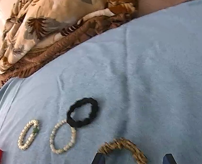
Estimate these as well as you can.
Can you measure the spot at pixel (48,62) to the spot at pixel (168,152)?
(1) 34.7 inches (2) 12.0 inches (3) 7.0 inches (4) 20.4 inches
4
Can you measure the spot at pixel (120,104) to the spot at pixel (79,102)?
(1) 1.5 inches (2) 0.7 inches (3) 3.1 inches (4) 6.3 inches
3
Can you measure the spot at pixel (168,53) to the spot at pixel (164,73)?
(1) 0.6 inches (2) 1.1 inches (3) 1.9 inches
3
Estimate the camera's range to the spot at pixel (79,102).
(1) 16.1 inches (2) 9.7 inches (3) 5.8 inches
2
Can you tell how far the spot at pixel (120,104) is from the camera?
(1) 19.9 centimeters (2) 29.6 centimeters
1
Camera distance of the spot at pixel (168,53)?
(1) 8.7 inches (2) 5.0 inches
1
